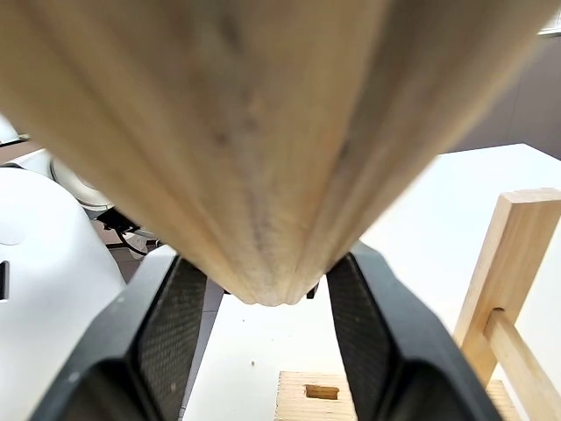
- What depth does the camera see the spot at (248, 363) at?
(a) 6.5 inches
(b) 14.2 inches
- b
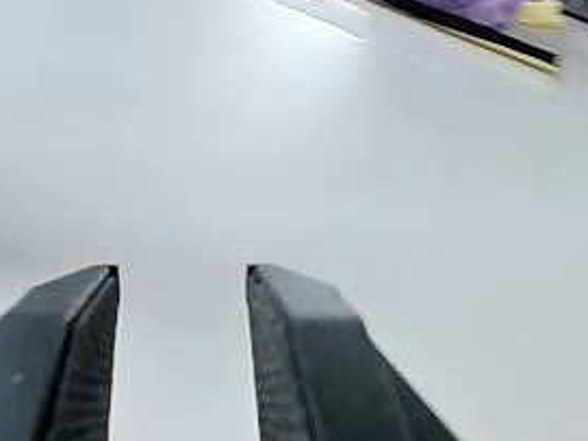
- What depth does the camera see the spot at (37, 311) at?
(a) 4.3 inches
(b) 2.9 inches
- b
